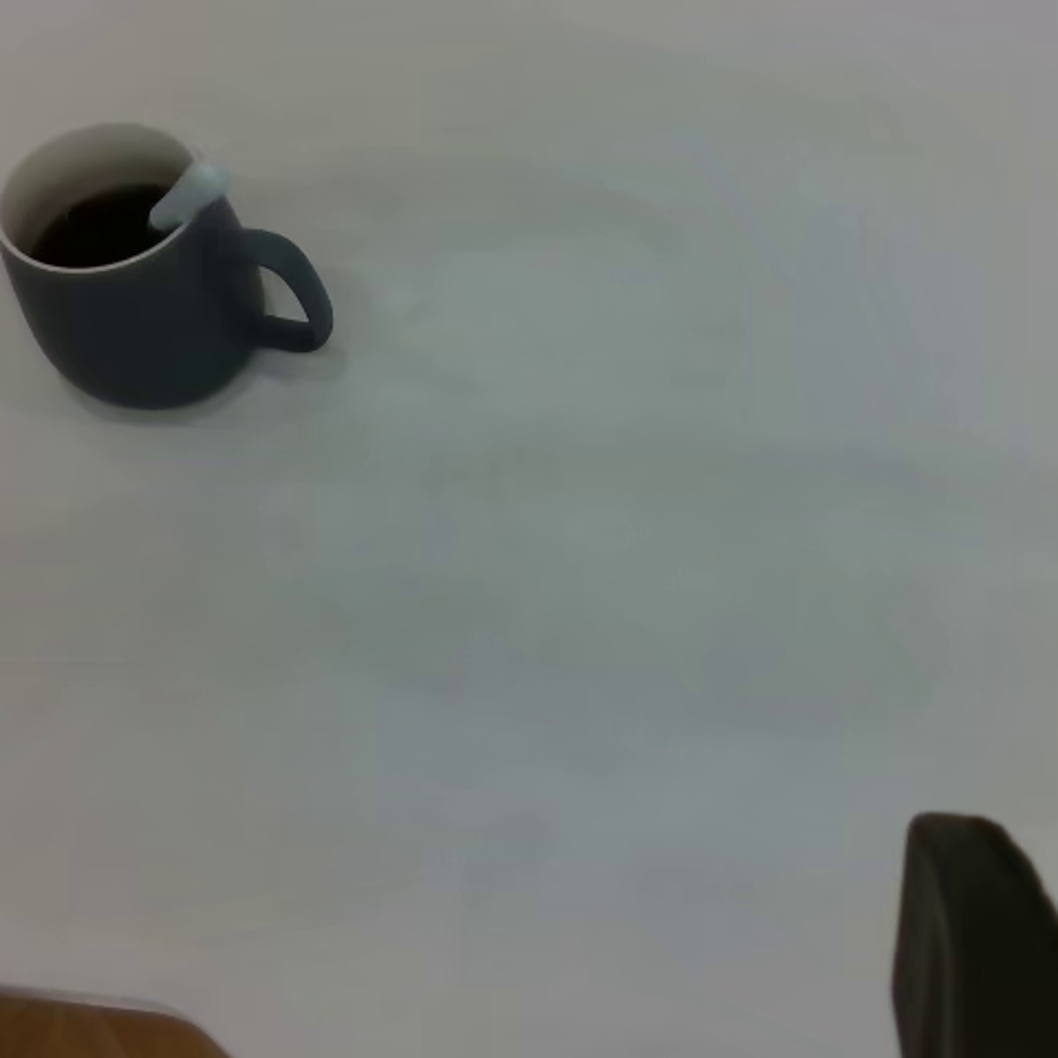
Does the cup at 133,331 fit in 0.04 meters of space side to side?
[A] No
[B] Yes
[A] No

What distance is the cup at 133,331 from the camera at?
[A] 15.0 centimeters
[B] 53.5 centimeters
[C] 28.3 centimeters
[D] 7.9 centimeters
[B] 53.5 centimeters

